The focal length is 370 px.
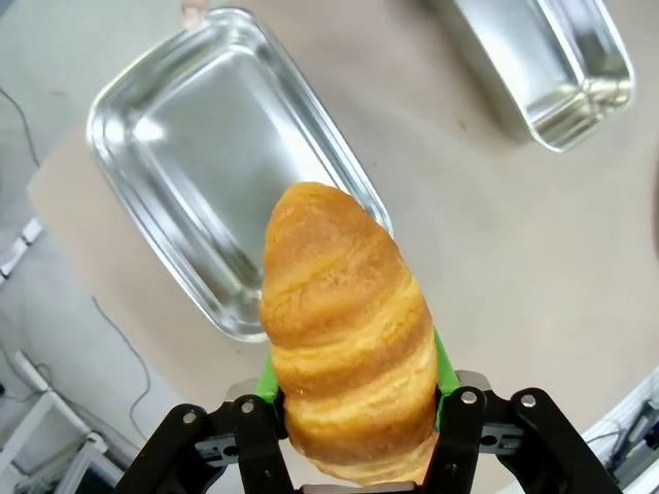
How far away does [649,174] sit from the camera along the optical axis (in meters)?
0.281

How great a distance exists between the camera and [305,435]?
0.102 m

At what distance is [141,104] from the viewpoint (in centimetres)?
21.7

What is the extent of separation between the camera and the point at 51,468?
132.2 centimetres

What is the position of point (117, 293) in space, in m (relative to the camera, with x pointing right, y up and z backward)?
(-0.172, -0.034, -0.270)

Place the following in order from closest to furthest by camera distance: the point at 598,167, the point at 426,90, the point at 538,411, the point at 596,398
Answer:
1. the point at 538,411
2. the point at 426,90
3. the point at 598,167
4. the point at 596,398

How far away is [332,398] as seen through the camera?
0.099m

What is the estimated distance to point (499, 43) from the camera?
237mm

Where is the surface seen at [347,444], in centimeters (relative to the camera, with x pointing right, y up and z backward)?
(0.5, -5.5, -9.8)

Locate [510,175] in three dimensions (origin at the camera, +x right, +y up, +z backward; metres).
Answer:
(0.144, 0.062, -0.270)

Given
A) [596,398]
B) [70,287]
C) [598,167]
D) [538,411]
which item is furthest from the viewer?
[70,287]

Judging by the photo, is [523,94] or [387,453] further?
[523,94]

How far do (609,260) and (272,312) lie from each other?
0.359 meters

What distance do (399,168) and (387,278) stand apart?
17.8 cm

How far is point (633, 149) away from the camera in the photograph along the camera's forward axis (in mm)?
272

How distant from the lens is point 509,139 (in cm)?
26.1

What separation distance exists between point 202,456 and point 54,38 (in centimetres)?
148.7

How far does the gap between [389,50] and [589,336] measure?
0.343m

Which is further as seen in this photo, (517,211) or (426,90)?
(517,211)

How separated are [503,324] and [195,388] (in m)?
0.279

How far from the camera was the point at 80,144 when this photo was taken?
234 mm

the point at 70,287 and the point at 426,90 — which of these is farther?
the point at 70,287
